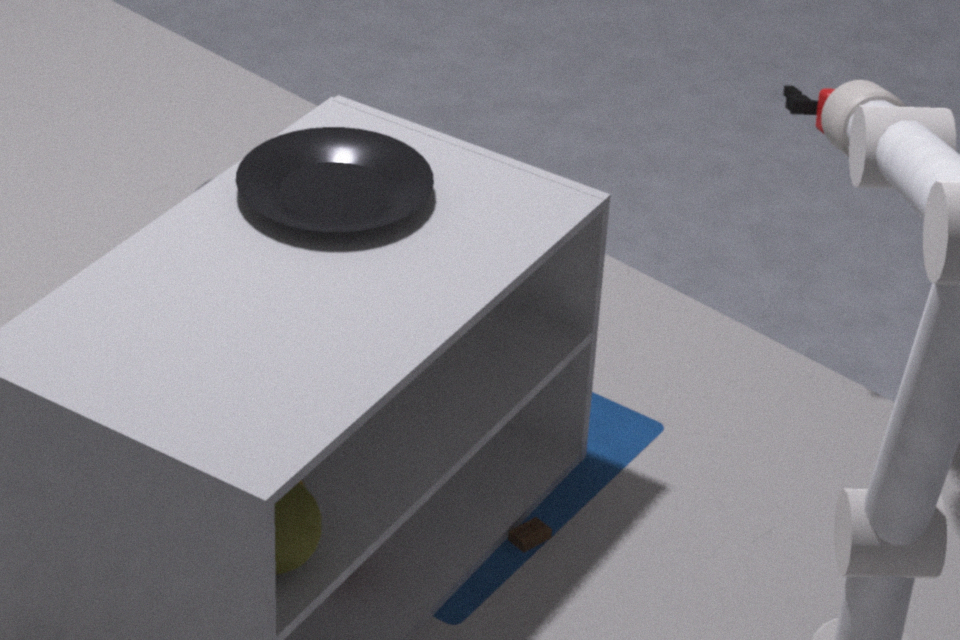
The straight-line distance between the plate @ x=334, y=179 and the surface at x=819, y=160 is 6.3 feet.
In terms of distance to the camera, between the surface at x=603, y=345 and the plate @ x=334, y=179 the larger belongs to the surface at x=603, y=345.
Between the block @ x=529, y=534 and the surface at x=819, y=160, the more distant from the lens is the surface at x=819, y=160.
